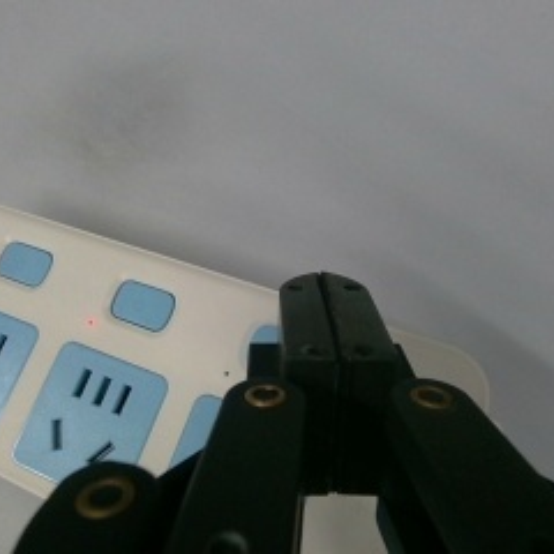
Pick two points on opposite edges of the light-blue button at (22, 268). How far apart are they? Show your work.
Physical span ≈ 1.2 cm
Edge pixels: (18, 282), (31, 245)
Span in pixels = √((31 − 18)² + (282 − 245)²) = 39 px
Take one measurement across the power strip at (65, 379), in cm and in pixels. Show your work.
Physical span ≈ 7.0 cm
Edge pixels: (31, 489), (109, 240)
Span in pixels = √((109 − 31)² + (489 − 240)²) = 261 px
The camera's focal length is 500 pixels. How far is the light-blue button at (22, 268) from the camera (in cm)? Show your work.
Distance = focal length × physical span / span in pixels = 500 × 1.2 / 39 = 15.4 cm
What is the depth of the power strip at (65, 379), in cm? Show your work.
Distance = focal length × physical span / span in pixels = 500 × 7.0 / 261 = 13.4 cm
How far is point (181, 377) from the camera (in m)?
0.130
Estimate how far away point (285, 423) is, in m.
0.065
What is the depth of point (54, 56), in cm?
21.7
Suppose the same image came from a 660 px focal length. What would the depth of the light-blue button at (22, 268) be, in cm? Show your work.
Distance = focal length × physical span / span in pixels = 660 × 1.2 / 39 = 20.3 cm
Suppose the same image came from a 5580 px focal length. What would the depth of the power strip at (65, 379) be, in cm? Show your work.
Distance = focal length × physical span / span in pixels = 5580 × 7.0 / 261 = 149.7 cm
